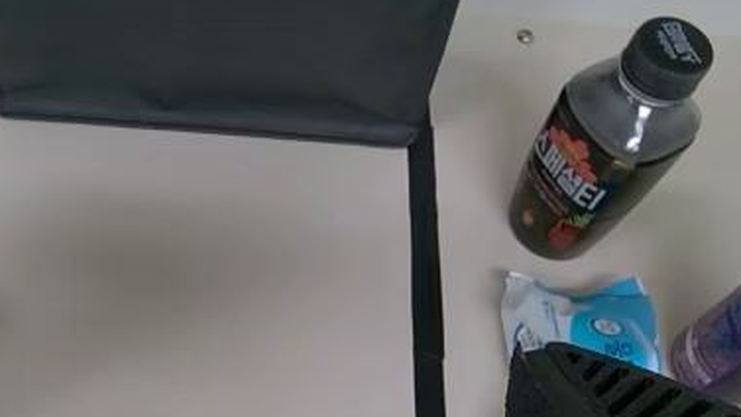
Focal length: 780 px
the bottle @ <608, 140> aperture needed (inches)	2.9
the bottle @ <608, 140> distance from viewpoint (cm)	40.8
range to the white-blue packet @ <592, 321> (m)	0.429
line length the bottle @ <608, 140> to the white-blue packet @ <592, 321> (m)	0.098
